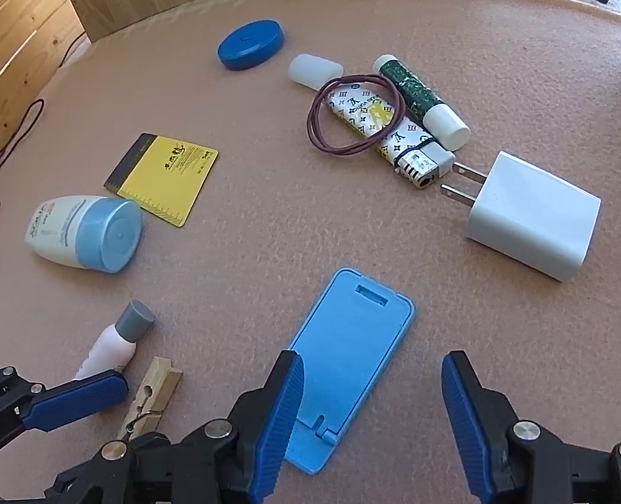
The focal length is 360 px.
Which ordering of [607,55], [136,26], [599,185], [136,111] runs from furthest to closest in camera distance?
[136,26] → [136,111] → [607,55] → [599,185]

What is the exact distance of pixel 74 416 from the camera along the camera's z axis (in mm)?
134

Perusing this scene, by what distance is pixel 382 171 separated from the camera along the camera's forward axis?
161 mm

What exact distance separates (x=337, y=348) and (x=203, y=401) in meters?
0.067

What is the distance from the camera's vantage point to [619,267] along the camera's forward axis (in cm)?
11.0

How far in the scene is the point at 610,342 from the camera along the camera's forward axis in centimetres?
10.2

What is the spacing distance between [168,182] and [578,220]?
20.8 centimetres

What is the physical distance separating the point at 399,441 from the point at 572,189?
114mm

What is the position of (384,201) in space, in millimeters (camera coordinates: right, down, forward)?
(32, -22, 155)

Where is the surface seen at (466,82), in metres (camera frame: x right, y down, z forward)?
(0.080, -0.092, 0.168)

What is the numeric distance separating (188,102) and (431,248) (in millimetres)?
195

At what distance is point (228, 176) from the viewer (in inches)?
7.51

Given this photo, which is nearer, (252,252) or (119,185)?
(252,252)

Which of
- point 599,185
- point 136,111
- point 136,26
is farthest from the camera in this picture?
point 136,26

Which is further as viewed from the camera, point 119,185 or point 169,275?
point 119,185

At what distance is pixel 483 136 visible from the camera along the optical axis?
153mm

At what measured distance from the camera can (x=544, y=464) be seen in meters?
0.054

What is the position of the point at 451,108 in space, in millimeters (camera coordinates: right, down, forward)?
(68, -73, 164)

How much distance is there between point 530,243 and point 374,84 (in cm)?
12.1

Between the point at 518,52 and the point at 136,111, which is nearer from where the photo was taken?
the point at 518,52

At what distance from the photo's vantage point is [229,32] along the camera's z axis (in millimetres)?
263

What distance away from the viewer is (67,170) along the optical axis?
26.7 cm

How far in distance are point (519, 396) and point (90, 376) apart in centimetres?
19.9
